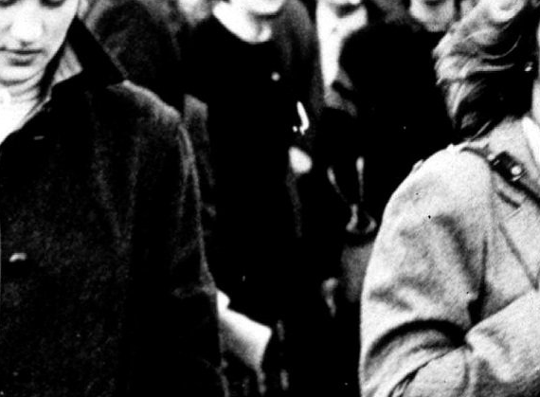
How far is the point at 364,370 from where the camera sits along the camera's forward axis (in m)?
7.95

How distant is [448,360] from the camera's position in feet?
25.3

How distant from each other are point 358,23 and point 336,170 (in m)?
5.71

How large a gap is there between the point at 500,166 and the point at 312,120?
26.7ft

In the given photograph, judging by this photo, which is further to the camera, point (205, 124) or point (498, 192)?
point (205, 124)

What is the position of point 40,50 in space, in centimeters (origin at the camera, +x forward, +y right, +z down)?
(755, -41, -26)

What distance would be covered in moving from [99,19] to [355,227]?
4.50 feet

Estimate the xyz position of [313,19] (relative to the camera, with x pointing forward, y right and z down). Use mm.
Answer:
(20418, 207, -861)

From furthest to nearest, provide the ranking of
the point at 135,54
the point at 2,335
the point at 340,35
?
the point at 340,35
the point at 135,54
the point at 2,335

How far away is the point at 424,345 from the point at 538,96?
800mm

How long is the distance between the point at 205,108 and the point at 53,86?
282 inches

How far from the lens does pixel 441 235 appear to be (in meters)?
7.80

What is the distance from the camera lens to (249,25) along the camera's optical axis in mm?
15514

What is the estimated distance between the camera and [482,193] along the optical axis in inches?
311

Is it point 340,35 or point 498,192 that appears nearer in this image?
point 498,192

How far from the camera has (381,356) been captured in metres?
7.85

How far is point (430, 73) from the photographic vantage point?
14421 millimetres

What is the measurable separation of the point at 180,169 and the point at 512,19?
0.91 meters

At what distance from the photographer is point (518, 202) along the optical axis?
7.97 m

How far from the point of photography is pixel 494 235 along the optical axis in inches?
309

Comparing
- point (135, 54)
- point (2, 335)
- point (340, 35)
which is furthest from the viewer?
point (340, 35)

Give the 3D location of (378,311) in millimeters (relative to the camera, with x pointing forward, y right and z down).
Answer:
(7901, 202, 210)

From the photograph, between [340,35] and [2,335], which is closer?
[2,335]
